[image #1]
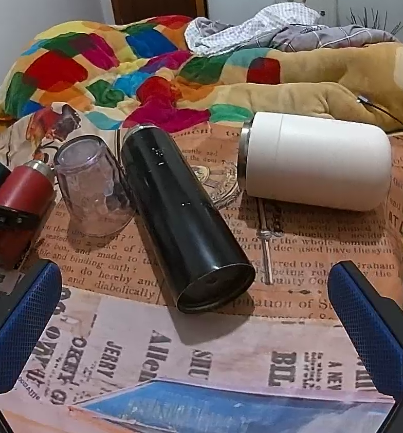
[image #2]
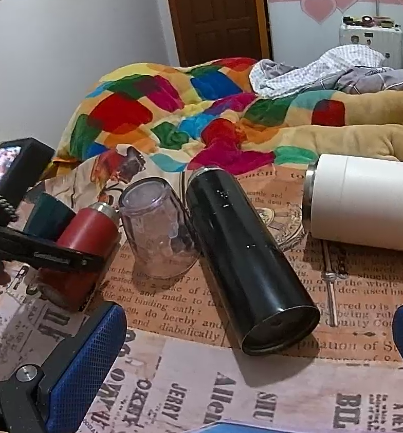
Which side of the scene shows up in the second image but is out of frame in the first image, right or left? Left
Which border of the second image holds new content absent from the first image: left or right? Left
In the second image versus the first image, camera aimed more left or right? Left
